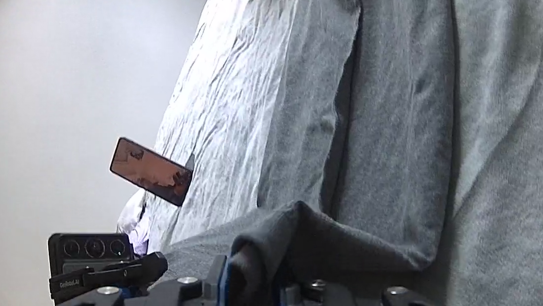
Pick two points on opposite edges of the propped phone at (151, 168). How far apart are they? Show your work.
True size ≈ 7.1 cm
Opposite edges: (142, 188), (158, 154)
Apparent size = sqrt((158 - 142)^2 + (188 - 154)^2) = 38 px
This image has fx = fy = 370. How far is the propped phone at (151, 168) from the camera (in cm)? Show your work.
Distance from the camera = focal length * true size / apparent size = 370 * 7.1 / 38 = 69.1 cm
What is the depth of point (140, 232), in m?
0.898
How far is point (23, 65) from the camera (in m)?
1.696
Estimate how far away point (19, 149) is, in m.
1.632
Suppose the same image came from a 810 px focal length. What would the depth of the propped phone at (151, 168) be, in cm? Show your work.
Distance from the camera = focal length * true size / apparent size = 810 * 7.1 / 38 = 151.3 cm
